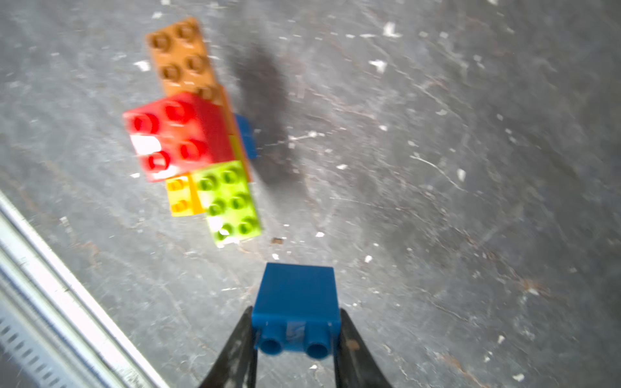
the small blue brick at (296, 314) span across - 0.032m
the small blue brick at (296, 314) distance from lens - 0.079m
